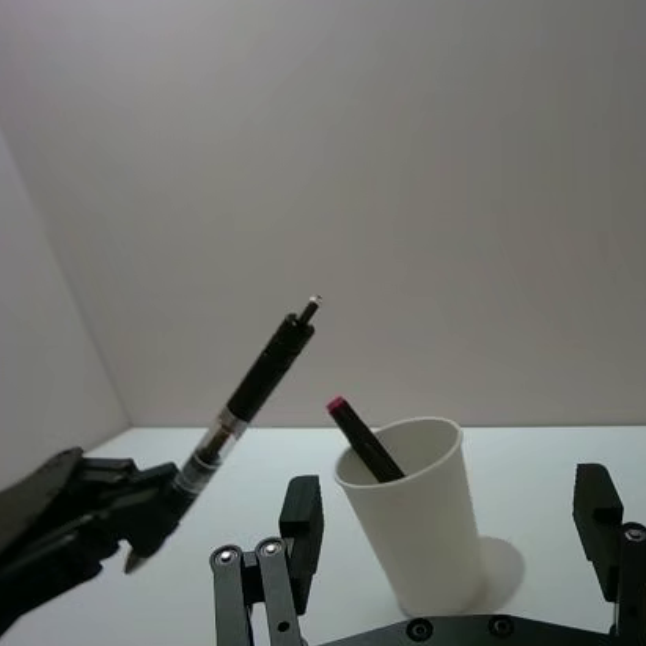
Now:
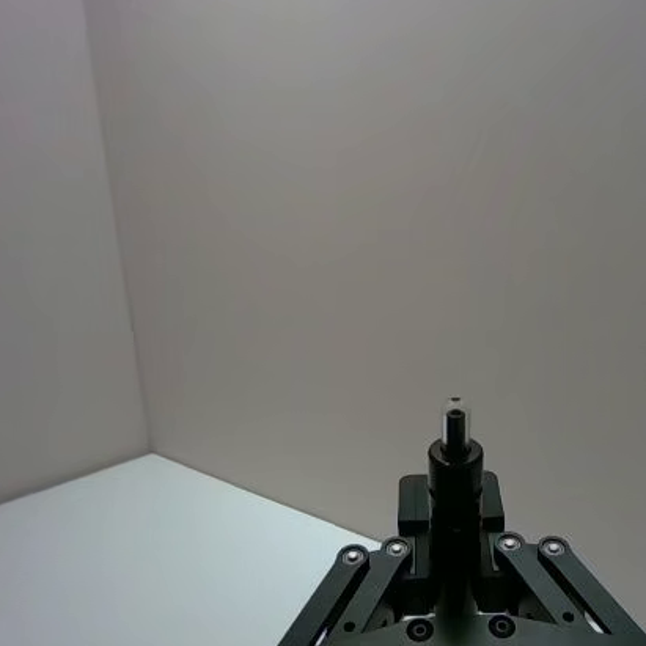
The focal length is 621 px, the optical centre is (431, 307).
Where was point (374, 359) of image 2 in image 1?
[300, 288]
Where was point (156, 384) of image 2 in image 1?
[121, 367]
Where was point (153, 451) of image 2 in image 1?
[133, 425]
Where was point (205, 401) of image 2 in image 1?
[169, 367]
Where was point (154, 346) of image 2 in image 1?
[112, 335]
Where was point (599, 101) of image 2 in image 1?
[410, 61]
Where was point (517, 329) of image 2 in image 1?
[396, 234]
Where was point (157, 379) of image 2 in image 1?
[121, 363]
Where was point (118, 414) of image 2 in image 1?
[96, 398]
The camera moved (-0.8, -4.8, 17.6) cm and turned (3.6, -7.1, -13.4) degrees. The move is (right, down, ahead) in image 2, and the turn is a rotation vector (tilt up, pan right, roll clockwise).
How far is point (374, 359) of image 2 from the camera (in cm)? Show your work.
Match in image 1: (300, 288)
Lens distortion: small
Corrected for the turn = (300, 288) rotated by (-3.6, 7.1, 13.4) degrees = (381, 306)
Parallax in y = 306 - 359 = -53 px
Pixels from centre = 306 - 307 = -1 px
Depth = (focal length * move down - pixels from centre * move ahead) / parallax = (621 * (-4.8) - (-1) * 17.6) / (-53) = (-2980.8 - (-17.6)) / (-53) = -2963.2 / (-53) = 55.9 cm
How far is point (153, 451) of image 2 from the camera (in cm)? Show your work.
Match in image 1: (133, 425)
Lens distortion: small
Corrected for the turn = (133, 425) rotated by (-3.6, 7.1, 13.4) degrees = (197, 397)
Parallax in y = 397 - 451 = -54 px
Pixels from centre = 397 - 307 = 90 px
Depth = (focal length * move down - pixels from centre * move ahead) / parallax = (621 * (-4.8) - 90 * 17.6) / (-54) = (-2980.8 - 1584) / (-54) = -4564.8 / (-54) = 84.5 cm
